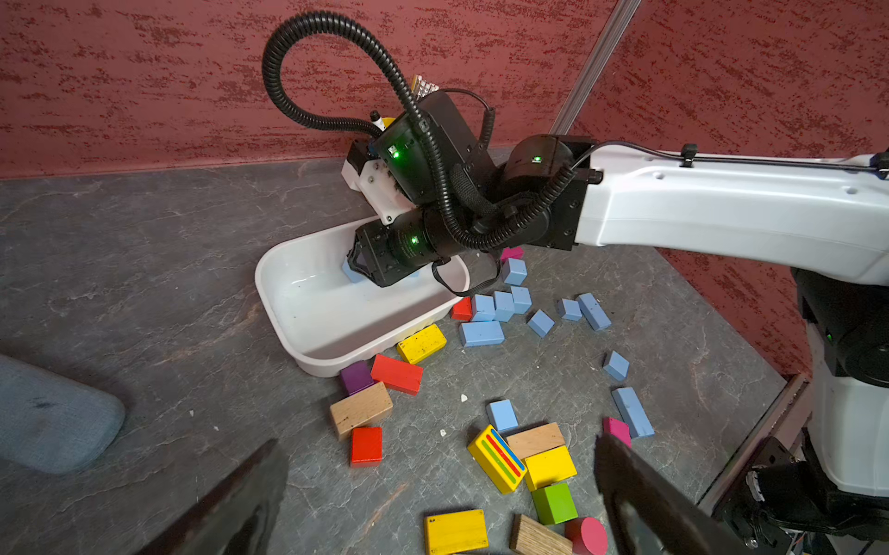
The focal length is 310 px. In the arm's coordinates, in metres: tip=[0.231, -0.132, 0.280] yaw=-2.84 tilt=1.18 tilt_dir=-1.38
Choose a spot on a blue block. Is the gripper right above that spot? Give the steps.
Blue block: pixel (634, 417)
Going straight down, the gripper lands at: (367, 522)
Gap right in the image ≈ 0.344 m
Gap up in the image ≈ 0.110 m
Image right, in the arm's axes = (cos(yaw), sin(yaw)) = (cos(-2.84), sin(-2.84)) = (-0.955, -0.297)
Image up, in the arm's axes = (-sin(yaw), cos(yaw)) = (0.297, -0.955)
Move = gap right × image right + gap up × image up = 0.344 × (-0.955, -0.297) + 0.110 × (0.297, -0.955) = (-0.296, -0.207) m
Goal = tip + move = (0.231, -0.132) + (-0.296, -0.207) = (-0.065, -0.339) m
Length of the move = √((-0.296)² + (-0.207)²) = 0.361 m
Lined up (within 0.02 m)? 0.361 ≥ 0.02, so no
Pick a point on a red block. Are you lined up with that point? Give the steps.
Red block: pixel (399, 374)
Going straight down, the gripper lands at: (367, 522)
Gap right in the image ≈ 0.018 m
Gap up in the image ≈ 0.133 m
Image right, in the arm's axes = (cos(yaw), sin(yaw)) = (cos(-2.84), sin(-2.84)) = (-0.955, -0.297)
Image up, in the arm's axes = (-sin(yaw), cos(yaw)) = (0.297, -0.955)
Move = gap right × image right + gap up × image up = 0.018 × (-0.955, -0.297) + 0.133 × (0.297, -0.955) = (0.022, -0.132) m
Goal = tip + move = (0.231, -0.132) + (0.022, -0.132) = (0.253, -0.264) m
Length of the move = √(0.022² + (-0.132)²) = 0.134 m
Lined up (within 0.02 m)? 0.134 ≥ 0.02, so no
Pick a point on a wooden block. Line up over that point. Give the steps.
Wooden block: pixel (366, 407)
Going straight down, the gripper lands at: (367, 522)
Gap right in the image ≈ -0.016 m
Gap up in the image ≈ 0.089 m
Image right, in the arm's axes = (cos(yaw), sin(yaw)) = (cos(-2.84), sin(-2.84)) = (-0.955, -0.297)
Image up, in the arm's axes = (-sin(yaw), cos(yaw)) = (0.297, -0.955)
Move = gap right × image right + gap up × image up = -0.016 × (-0.955, -0.297) + 0.089 × (0.297, -0.955) = (0.042, -0.080) m
Goal = tip + move = (0.231, -0.132) + (0.042, -0.080) = (0.273, -0.212) m
Length of the move = √(0.042² + (-0.080)²) = 0.090 m
Lined up before the move (within 0.02 m)? 0.090 ≥ 0.02, so no
